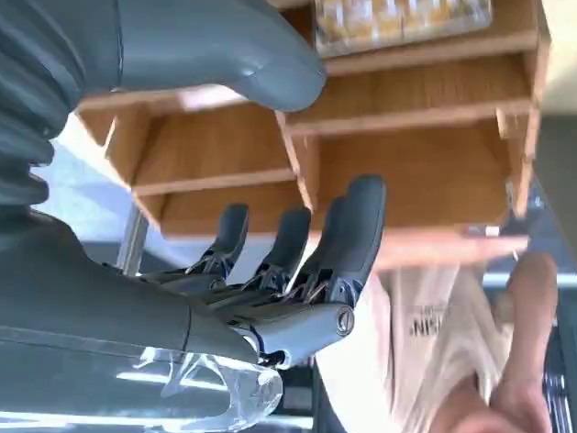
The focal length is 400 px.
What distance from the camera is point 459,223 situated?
0.188 meters

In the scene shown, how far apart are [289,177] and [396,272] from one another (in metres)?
0.456

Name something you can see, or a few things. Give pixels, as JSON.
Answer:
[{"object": "clear cover", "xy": [402, 11]}]

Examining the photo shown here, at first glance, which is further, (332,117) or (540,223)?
(540,223)

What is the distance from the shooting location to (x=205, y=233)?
0.240m

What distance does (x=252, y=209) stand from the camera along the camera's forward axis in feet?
0.770

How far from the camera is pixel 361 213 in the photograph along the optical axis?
0.437 ft

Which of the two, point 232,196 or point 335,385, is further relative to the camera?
point 335,385

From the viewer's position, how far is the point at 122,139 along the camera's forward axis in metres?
0.231

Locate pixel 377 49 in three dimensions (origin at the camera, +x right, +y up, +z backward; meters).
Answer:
(0.033, 0.061, -0.143)

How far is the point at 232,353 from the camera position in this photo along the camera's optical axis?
0.298 feet

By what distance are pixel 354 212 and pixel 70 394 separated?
3.67 inches

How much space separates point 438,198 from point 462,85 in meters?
0.060

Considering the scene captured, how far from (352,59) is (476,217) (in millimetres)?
98

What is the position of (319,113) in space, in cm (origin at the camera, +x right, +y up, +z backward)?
(1.4, 4.6, -17.7)

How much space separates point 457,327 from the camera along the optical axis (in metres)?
0.638

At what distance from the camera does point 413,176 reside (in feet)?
0.677

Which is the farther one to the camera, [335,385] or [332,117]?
[335,385]
